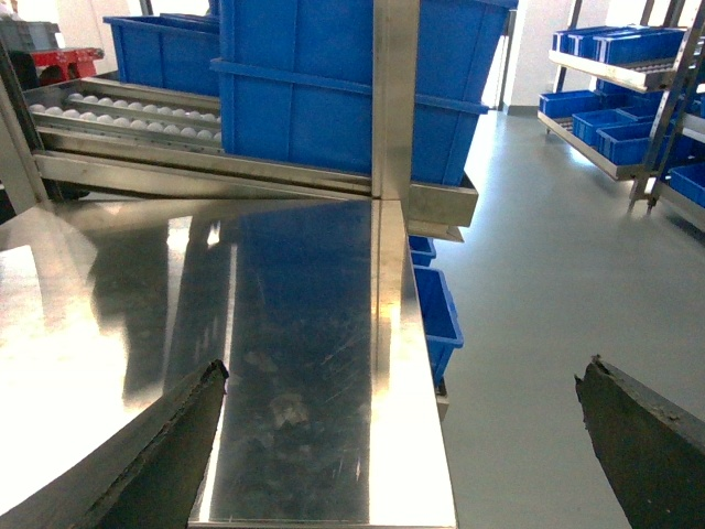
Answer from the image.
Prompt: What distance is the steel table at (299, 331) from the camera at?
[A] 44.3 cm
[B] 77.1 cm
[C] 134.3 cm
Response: A

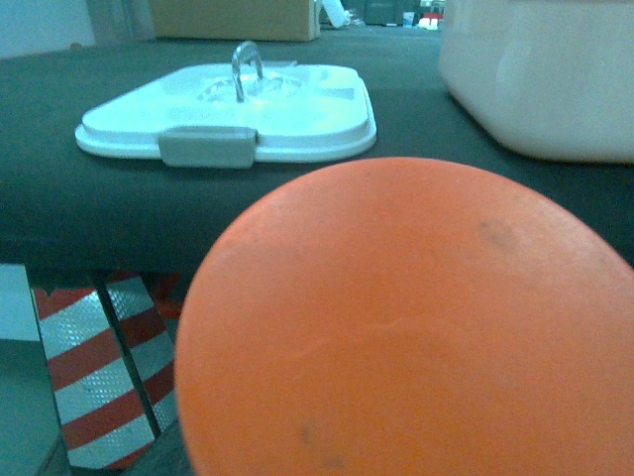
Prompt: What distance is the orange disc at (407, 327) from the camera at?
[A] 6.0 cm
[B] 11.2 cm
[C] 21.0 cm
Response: A

